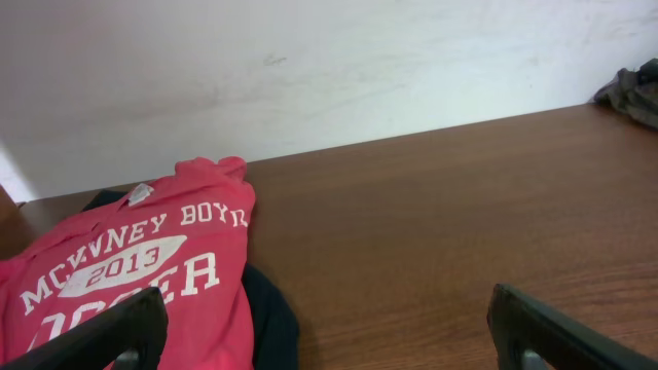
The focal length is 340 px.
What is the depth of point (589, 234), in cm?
34.0
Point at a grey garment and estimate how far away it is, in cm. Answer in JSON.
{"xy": [629, 93], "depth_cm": 57.1}
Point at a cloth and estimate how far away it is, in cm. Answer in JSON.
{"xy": [162, 239], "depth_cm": 40.8}
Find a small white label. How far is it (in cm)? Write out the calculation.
Pixel: (142, 190)
Endpoints: (128, 205), (148, 185)
Span in pixels = sqrt((148 - 128)^2 + (205 - 185)^2) = 28 px
Real span ≈ 4.1 cm
Depth = focal length * real span / span in pixels = 340 * 4.1 / 28 = 49.8 cm
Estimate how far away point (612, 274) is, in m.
0.294
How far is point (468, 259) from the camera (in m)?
0.336
